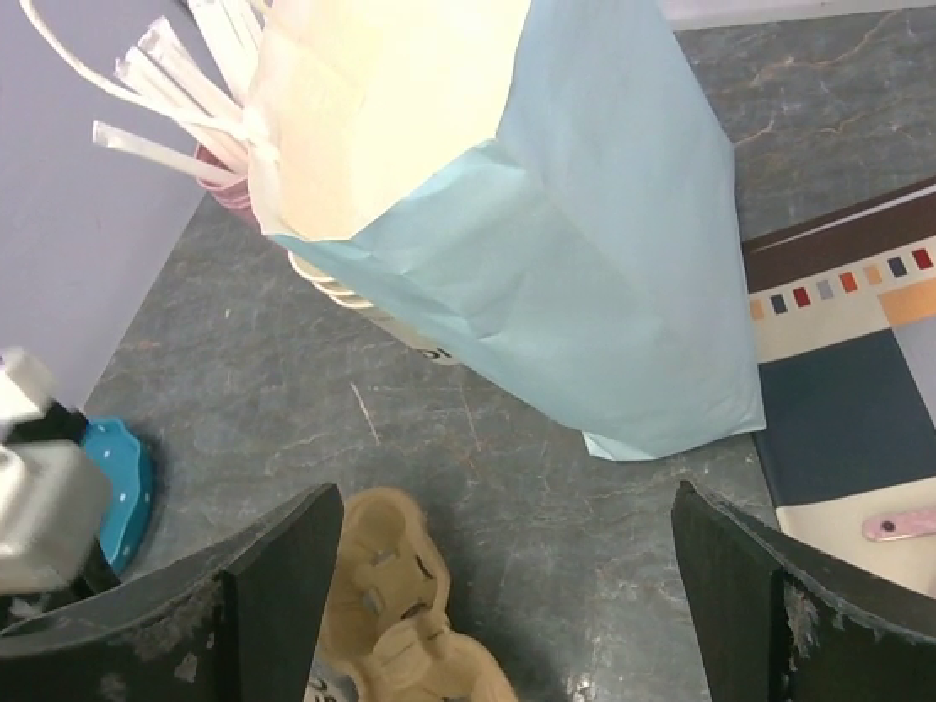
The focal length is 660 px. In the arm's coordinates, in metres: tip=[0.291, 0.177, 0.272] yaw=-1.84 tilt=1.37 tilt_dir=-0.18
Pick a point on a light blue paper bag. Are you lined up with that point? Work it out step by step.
Light blue paper bag: at (564, 253)
Going straight down, the gripper lands at: (703, 646)
Offset right in the image ≈ 0.007 m (measured parallel to the ground, though from here the point appears left of the landing spot)
Offset up in the image ≈ 0.096 m
Image right, in the arm's axes = (cos(yaw), sin(yaw)) = (cos(-1.84), sin(-1.84)) = (-0.266, -0.964)
Image up, in the arm's axes = (-sin(yaw), cos(yaw)) = (0.964, -0.266)
Move = offset right × image right + offset up × image up = 0.007 × (-0.266, -0.964) + 0.096 × (0.964, -0.266) = (0.091, -0.032) m
Target = tip + move = (0.291, 0.177) + (0.091, -0.032) = (0.382, 0.145) m
Distance to move = √(0.091² + (-0.032)²) = 0.096 m
Lined up (within 0.02 m)? 0.096 ≥ 0.02, so no
